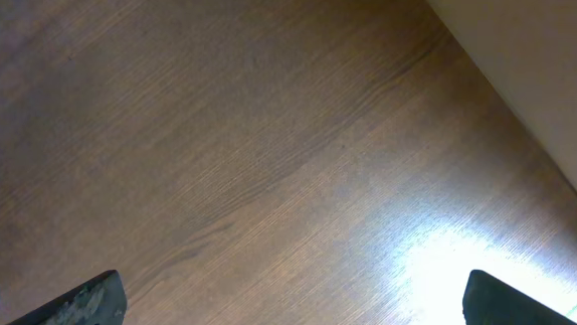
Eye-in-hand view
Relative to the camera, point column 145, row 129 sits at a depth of 0.396 m.
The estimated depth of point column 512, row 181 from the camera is 0.420 m.
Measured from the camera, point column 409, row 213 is 0.411 m away.
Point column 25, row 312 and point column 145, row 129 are 0.253 m apart.
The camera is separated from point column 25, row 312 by 0.382 m.
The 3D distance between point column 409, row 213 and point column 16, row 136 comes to 0.483 m.
